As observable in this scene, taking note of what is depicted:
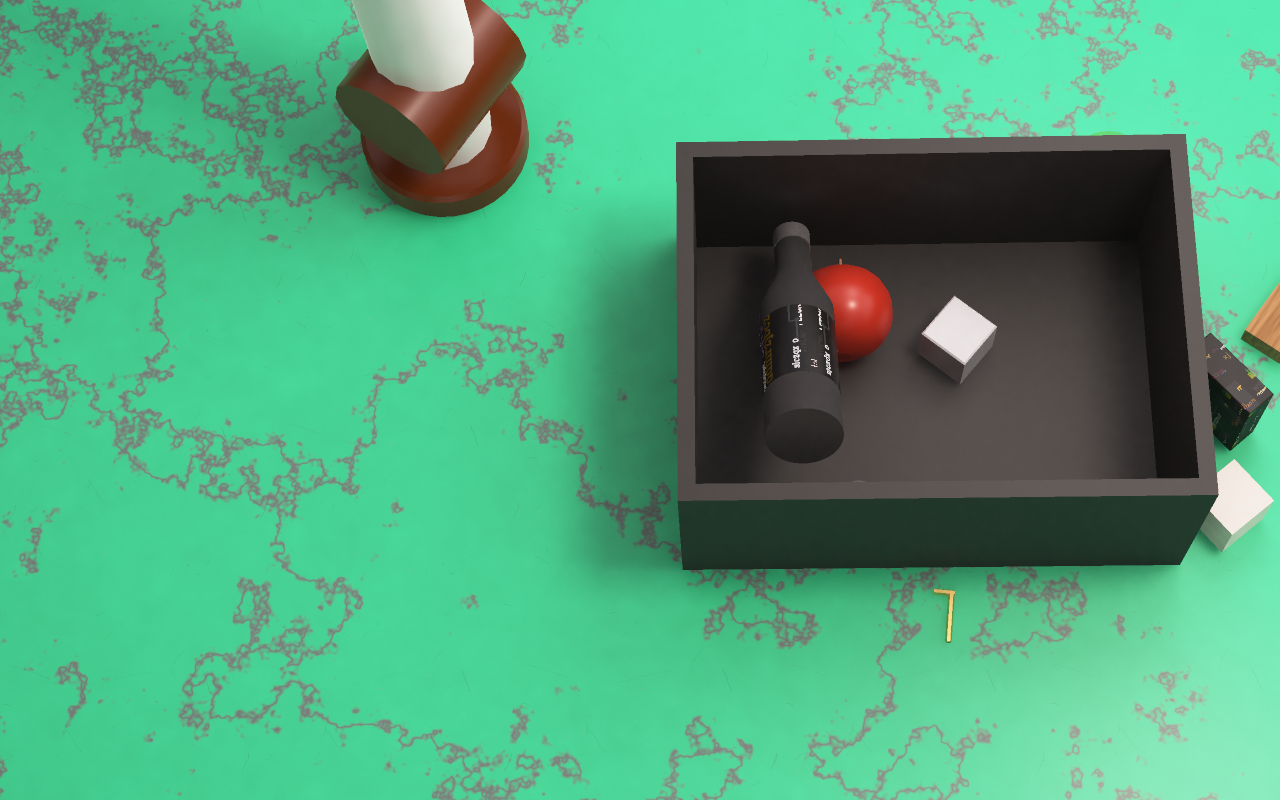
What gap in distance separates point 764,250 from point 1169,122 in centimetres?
37.1

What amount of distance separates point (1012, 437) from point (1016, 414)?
2.1 centimetres

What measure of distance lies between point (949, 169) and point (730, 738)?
48.4 centimetres

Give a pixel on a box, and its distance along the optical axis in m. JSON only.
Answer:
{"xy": [1233, 395], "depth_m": 1.907}

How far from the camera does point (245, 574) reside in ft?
6.472

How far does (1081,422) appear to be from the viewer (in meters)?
1.990

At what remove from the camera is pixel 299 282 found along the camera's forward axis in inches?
81.40

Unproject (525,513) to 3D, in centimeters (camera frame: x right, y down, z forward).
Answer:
(-9.4, 9.3, 198.3)

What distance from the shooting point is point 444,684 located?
76.07 inches

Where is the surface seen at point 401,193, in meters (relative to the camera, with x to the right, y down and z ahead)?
(-0.203, -0.176, 2.060)

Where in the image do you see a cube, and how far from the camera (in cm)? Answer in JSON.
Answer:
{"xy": [1235, 506], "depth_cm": 191.4}

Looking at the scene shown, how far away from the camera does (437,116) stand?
194.5 cm

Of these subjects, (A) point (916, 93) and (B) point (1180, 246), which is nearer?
(B) point (1180, 246)

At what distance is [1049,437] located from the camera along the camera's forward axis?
1.986 meters

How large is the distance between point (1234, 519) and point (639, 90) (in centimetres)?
63.3

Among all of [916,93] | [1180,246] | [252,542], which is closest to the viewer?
[1180,246]

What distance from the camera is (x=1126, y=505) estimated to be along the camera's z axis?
71.25 inches

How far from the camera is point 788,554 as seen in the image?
6.304 feet
